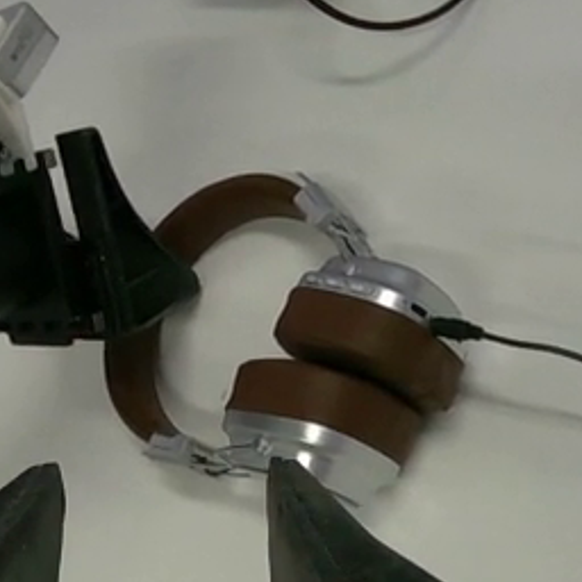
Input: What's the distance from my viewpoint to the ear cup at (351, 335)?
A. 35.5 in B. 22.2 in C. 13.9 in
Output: C.
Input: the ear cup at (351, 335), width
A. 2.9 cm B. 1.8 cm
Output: A.
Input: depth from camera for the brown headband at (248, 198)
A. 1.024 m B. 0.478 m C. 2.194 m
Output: B.
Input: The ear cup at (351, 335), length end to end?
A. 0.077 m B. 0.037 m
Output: A.
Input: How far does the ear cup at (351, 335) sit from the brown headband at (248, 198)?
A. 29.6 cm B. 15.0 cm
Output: B.
